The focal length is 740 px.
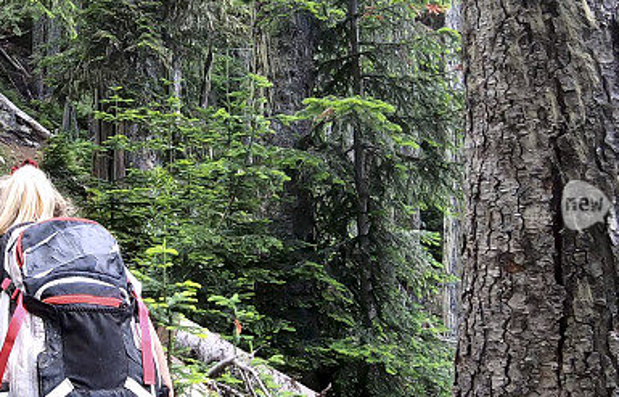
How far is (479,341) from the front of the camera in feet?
8.14

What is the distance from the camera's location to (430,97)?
7.97 metres

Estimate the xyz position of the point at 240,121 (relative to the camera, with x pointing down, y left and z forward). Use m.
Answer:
(-0.81, 0.73, 7.76)

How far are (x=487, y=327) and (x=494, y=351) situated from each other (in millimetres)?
79

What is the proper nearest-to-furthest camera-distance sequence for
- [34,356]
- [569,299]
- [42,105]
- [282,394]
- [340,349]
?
[34,356]
[569,299]
[282,394]
[340,349]
[42,105]

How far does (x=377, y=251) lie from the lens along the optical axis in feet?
25.2

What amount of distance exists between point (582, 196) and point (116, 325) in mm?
1457

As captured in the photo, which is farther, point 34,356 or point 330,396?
point 330,396

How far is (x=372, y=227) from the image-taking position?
7.78 m

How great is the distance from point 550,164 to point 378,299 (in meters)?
5.43

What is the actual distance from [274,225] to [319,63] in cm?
190

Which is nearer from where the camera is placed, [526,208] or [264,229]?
[526,208]

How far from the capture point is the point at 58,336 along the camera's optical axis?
77.6 inches

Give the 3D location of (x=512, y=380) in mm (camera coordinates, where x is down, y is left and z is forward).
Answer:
(576, -639, 2386)

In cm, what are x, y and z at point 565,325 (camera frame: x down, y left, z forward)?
(39, -78, 231)

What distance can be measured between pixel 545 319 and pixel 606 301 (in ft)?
0.61

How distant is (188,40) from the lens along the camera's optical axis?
12.3m

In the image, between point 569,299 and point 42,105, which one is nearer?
point 569,299

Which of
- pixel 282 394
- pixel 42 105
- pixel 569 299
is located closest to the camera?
pixel 569 299

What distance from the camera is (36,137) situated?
1750cm

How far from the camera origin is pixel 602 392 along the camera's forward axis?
7.49ft

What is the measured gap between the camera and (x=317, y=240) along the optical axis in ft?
25.8

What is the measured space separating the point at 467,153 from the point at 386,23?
5.69 meters
